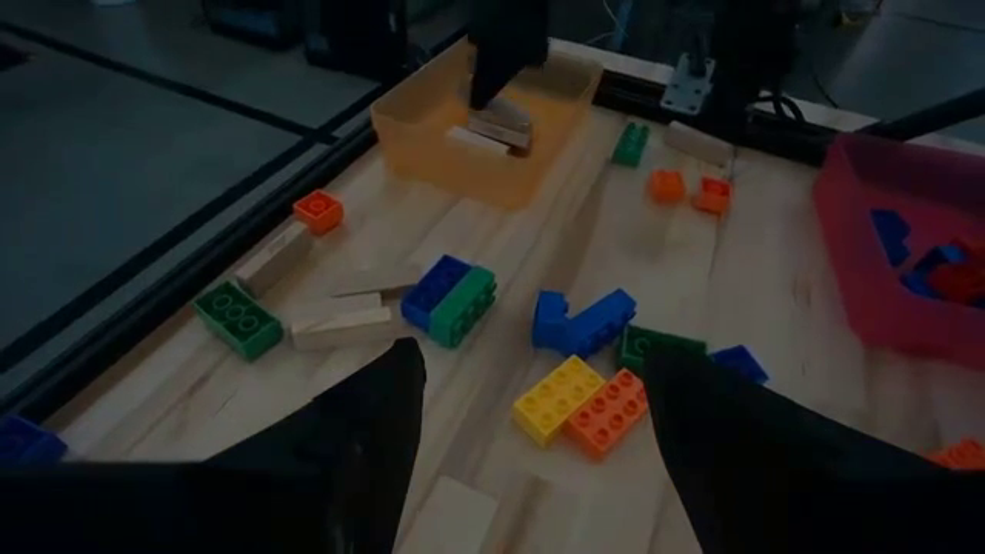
- For the yellow brick at (562, 391) and the green brick at (234, 316), which is farther from the gripper's fingertips?
= green brick
- Seen from the wrist camera, is moving the yellow brick at (562, 391) toward the tan wooden block at (282, 254) a move to the right or to the left?
= left
- To put the small block at (319, 213) where the yellow brick at (562, 391) is, should it go right or left in the photo?
= right
